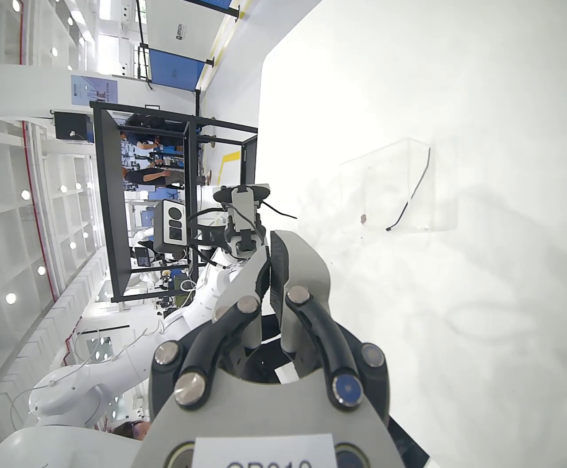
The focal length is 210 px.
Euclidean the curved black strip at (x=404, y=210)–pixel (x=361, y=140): 4.8 in
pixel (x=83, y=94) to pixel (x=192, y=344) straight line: 186.3 in
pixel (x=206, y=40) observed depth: 110.0 in
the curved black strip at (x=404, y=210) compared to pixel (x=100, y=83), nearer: the curved black strip at (x=404, y=210)
